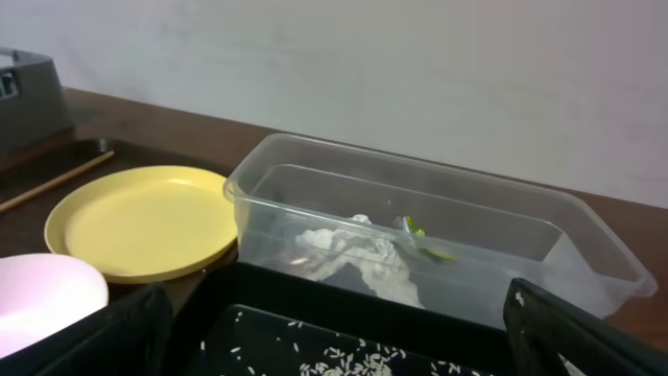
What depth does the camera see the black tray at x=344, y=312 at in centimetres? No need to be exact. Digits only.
27
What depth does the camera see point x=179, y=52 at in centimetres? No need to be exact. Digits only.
60
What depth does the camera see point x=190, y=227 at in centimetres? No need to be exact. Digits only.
36
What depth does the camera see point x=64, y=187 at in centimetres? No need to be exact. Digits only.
39
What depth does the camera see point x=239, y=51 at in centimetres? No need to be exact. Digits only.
58
